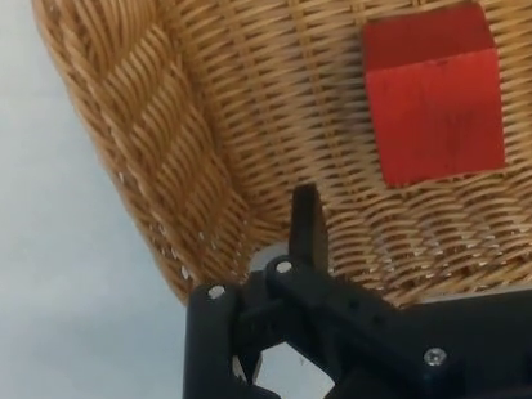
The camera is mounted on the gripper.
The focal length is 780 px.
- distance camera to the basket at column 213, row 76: 342mm
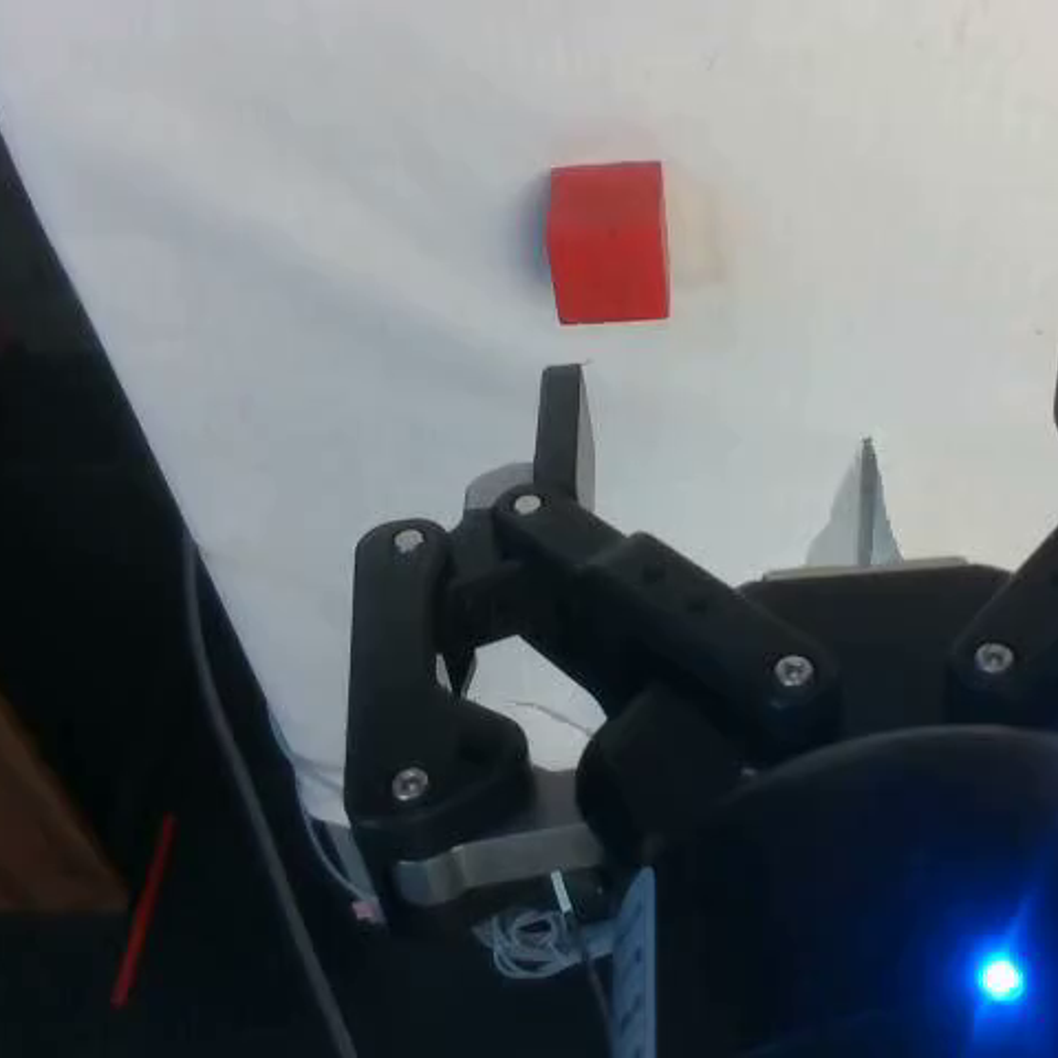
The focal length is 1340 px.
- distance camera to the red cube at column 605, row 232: 555mm
